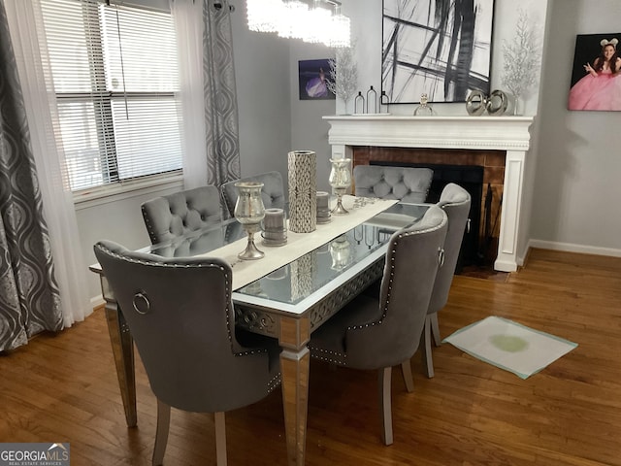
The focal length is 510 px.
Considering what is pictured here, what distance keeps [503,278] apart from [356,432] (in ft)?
7.46

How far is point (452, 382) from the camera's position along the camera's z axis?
8.52 ft

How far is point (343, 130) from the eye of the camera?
4.49 meters

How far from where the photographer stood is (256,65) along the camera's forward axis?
486 cm

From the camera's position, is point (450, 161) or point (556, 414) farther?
point (450, 161)

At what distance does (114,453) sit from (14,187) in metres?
1.61

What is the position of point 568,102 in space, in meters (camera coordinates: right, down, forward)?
(2.18, -1.11, 4.36)

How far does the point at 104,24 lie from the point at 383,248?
8.20 ft

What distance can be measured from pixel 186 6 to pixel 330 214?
2136 millimetres

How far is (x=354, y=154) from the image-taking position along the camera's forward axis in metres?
4.61

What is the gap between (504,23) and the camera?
3.91 metres

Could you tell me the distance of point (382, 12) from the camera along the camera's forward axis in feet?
14.2

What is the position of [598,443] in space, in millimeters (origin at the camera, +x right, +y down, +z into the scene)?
(1197, 874, 2141)

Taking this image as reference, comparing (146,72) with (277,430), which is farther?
(146,72)

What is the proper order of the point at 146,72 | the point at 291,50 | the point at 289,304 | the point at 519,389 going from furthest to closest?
the point at 291,50
the point at 146,72
the point at 519,389
the point at 289,304

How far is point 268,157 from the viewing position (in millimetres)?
5211

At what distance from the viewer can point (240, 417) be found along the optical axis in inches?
91.5

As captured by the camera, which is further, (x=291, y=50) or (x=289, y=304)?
(x=291, y=50)

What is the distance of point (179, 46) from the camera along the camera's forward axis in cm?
388

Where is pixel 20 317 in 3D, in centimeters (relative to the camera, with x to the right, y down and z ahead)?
(-166, 49, 295)

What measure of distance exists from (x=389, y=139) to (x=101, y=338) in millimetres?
2686

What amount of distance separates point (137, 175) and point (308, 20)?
2103 millimetres

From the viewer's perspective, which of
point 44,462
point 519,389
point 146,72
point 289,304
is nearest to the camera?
point 289,304
